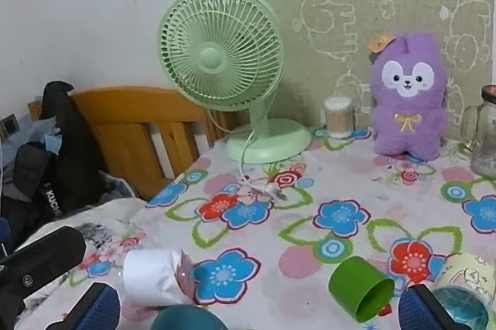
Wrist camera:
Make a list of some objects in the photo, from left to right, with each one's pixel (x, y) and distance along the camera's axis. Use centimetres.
1. black bag: [34, 166]; 89.6 cm
2. black bag: [77, 180]; 96.8 cm
3. wooden chair: [120, 119]; 94.3 cm
4. white paper roll: [150, 276]; 34.0 cm
5. cotton swab container: [338, 110]; 63.6 cm
6. green plastic cup: [360, 288]; 29.7 cm
7. purple plush toy: [409, 76]; 50.9 cm

